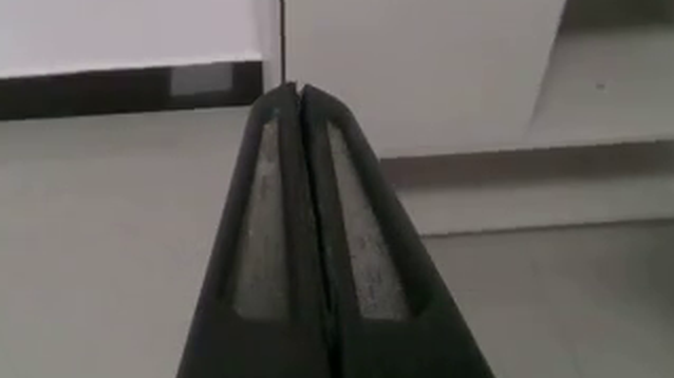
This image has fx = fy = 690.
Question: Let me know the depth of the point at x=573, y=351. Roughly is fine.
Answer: 79 cm

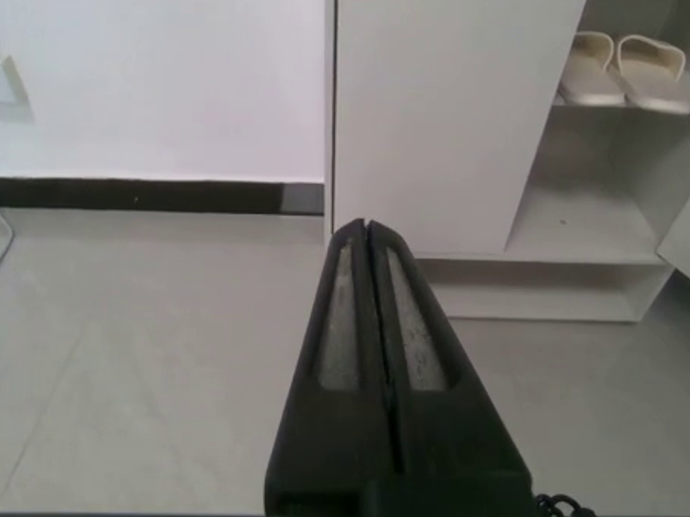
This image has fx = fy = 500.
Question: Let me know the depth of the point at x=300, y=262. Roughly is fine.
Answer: 95 cm

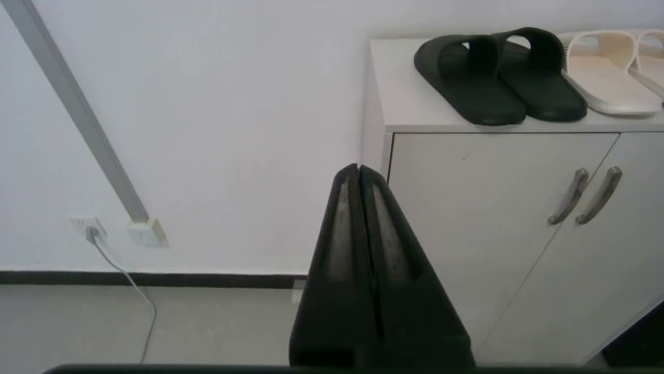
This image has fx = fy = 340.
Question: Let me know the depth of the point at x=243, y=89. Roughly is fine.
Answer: 68 cm

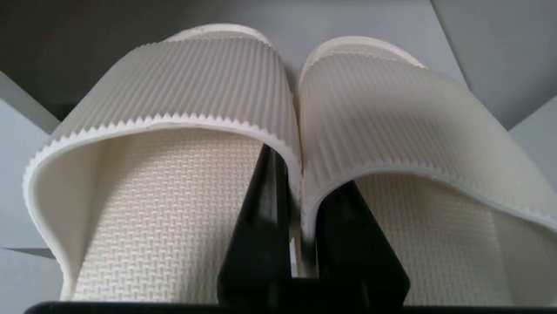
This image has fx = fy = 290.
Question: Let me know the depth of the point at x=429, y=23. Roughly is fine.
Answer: 24 cm

